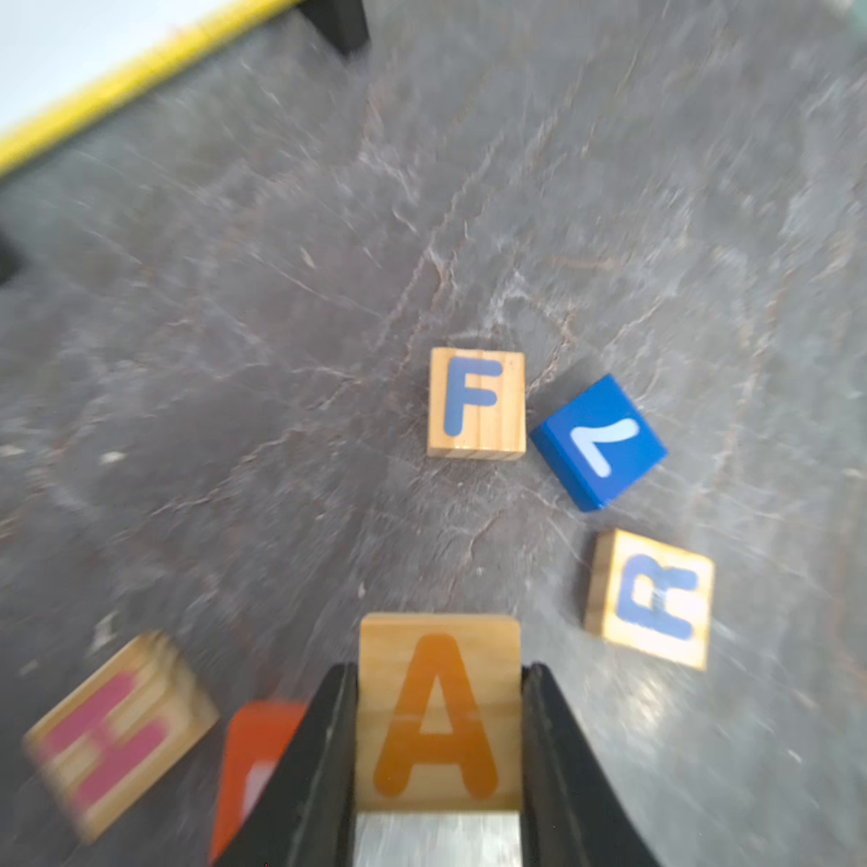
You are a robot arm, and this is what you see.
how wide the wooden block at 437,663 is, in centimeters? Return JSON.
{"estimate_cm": 2.8}
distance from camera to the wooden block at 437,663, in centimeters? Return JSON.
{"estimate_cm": 8.4}
